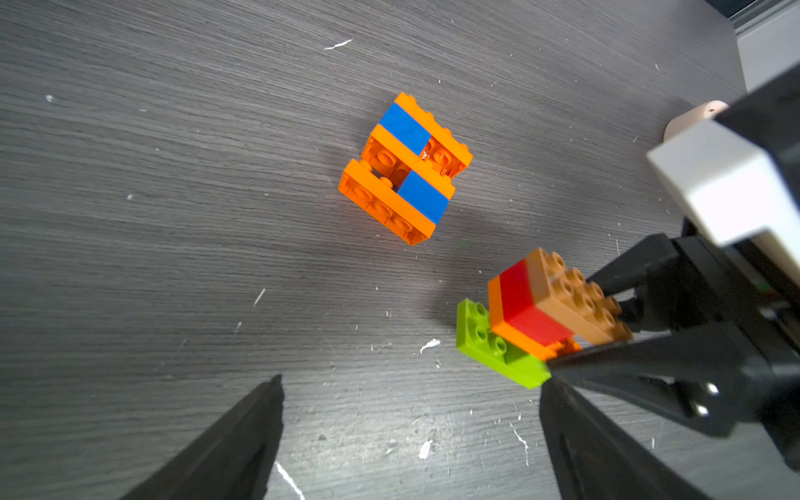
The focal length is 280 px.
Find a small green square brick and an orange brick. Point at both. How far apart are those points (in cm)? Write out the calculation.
Small green square brick: at (487, 348), depth ≈ 16.3 cm
Orange brick: at (368, 190), depth ≈ 16.3 cm
Difference across the image ≈ 11.1 cm
Depth difference = 16.3 - 16.3 = 0.0 cm
Total distance = √(difference across the image² + depth difference²) = √(11.1² + 0.0²) = 11.1 cm
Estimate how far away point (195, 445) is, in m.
0.066
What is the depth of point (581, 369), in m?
0.146
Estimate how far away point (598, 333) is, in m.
0.141
